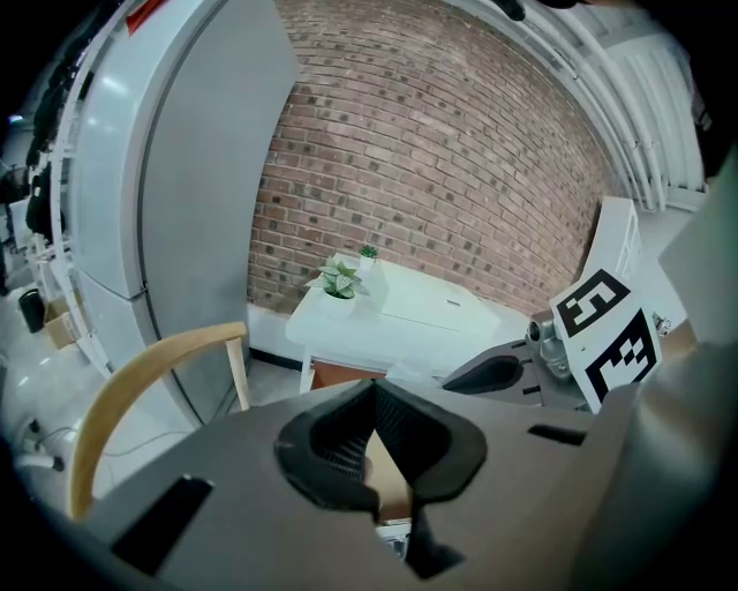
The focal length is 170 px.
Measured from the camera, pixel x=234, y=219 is 51 cm away.
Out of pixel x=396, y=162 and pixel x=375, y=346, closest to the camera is pixel x=375, y=346.
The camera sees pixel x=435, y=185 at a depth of 69 cm.
